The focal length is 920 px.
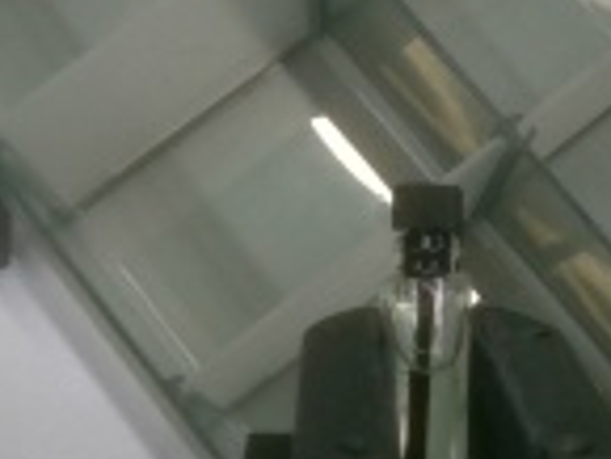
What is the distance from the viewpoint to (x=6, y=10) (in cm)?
18.9

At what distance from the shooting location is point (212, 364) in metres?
0.13

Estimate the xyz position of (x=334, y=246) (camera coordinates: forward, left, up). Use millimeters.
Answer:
(175, -6, -4)

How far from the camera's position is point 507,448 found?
0.251ft

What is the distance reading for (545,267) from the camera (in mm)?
161

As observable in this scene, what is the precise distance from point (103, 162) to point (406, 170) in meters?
0.06

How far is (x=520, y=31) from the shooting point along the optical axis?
0.19m

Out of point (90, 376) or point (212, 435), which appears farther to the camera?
point (90, 376)

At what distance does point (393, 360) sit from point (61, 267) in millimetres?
67

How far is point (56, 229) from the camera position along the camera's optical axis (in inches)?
5.46

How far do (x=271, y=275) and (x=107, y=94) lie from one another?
0.148ft

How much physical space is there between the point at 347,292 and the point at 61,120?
5.4 cm

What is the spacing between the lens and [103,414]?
16.9 centimetres

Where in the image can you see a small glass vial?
[427, 309]

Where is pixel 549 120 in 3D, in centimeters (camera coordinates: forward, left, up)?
(14.5, -3.9, 1.7)

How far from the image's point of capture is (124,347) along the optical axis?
5.15 inches

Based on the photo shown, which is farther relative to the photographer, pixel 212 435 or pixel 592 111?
pixel 592 111

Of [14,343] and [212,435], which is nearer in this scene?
[212,435]
